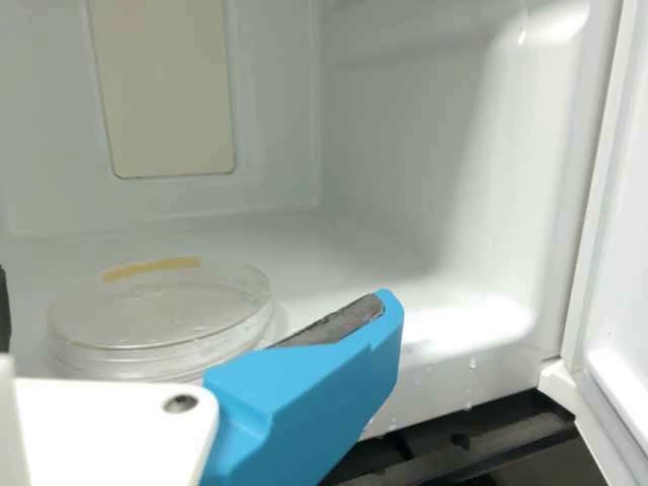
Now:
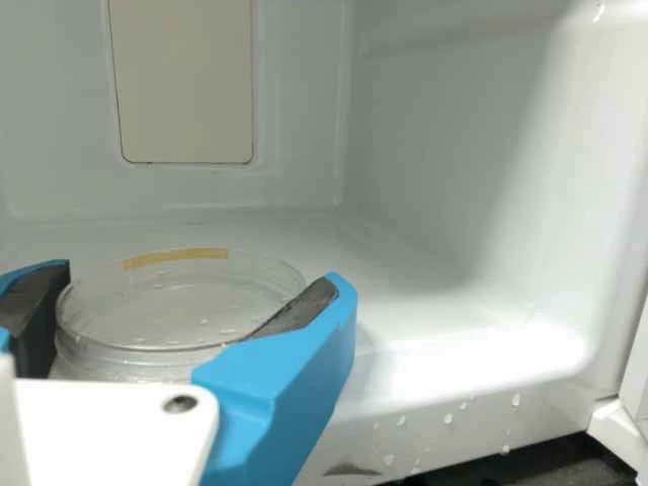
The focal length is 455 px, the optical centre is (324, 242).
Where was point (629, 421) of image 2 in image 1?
[568, 375]
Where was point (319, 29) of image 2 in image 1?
[286, 81]
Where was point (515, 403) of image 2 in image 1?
[473, 366]
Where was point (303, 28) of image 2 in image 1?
[272, 81]
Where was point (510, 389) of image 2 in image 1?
[468, 354]
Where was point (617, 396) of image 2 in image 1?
[559, 356]
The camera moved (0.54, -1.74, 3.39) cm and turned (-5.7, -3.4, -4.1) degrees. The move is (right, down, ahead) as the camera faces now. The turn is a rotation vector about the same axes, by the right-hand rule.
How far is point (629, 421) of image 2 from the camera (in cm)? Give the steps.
Same point in image 1: (568, 375)
Lens distortion: small
With the camera's turn undone = (568, 375) rotated by (5.7, 3.4, 4.1) degrees = (588, 349)
Disparity in y = 349 - 421 = -72 px
Pixels from centre = 349 - 242 = 107 px
Depth = (focal length * move down - pixels from centre * move ahead) / disparity = (455 * (-1.74) - 107 * 3.39) / (-72) = (-791.7 - 362.73) / (-72) = -1154.43 / (-72) = 16.0 cm
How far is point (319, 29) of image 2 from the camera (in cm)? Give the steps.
Same point in image 1: (286, 81)
Lens distortion: small
With the camera's turn undone = (286, 81) rotated by (5.7, 3.4, 4.1) degrees = (326, 27)
Disparity in x = 326 - 319 = 7 px, too small to triangulate
Estimated depth ≈ 32.8 cm
